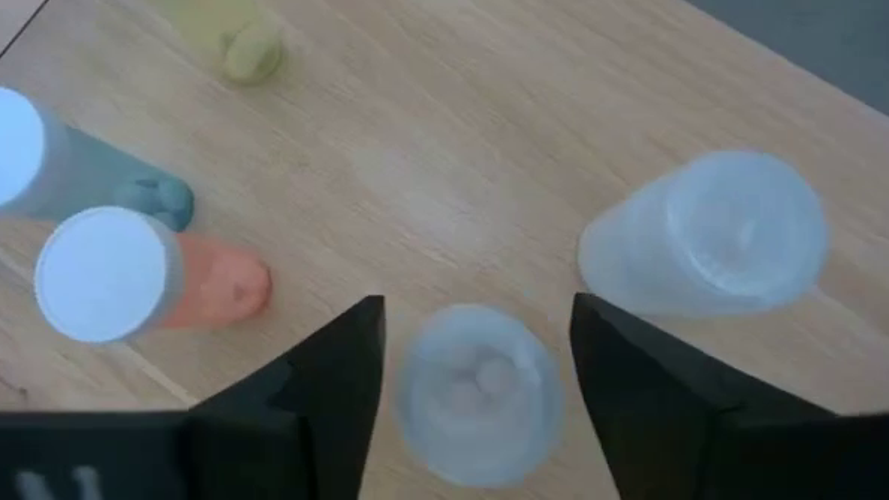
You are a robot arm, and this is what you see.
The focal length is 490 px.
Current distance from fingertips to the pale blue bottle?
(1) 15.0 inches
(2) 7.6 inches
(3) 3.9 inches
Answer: 3
